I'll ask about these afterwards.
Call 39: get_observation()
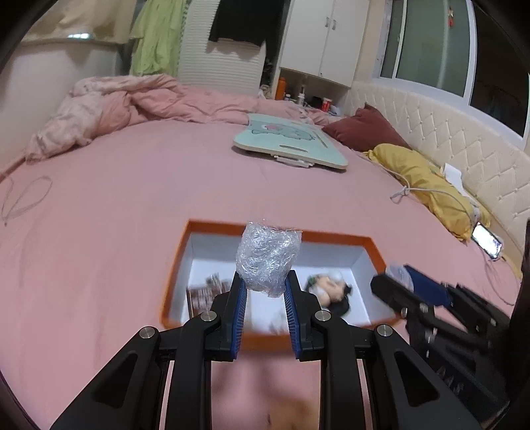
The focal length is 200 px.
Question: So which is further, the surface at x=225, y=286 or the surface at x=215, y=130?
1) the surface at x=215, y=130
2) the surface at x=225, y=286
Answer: 1

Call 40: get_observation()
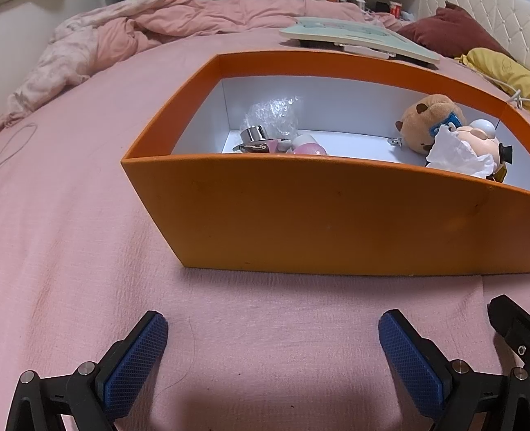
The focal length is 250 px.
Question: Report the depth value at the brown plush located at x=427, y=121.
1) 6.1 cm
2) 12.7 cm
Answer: 2

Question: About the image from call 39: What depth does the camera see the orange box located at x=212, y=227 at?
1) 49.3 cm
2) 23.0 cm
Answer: 2

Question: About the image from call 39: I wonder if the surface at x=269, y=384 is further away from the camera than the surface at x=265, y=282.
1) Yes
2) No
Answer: 1

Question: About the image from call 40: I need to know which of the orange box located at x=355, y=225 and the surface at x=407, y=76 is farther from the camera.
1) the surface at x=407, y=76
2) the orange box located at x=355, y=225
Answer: 1

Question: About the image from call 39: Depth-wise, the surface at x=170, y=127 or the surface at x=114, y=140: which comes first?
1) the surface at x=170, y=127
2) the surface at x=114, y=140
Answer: 2

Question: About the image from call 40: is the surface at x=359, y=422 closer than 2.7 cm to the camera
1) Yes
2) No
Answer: 2

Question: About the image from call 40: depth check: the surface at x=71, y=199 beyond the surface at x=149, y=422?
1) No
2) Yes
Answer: 2

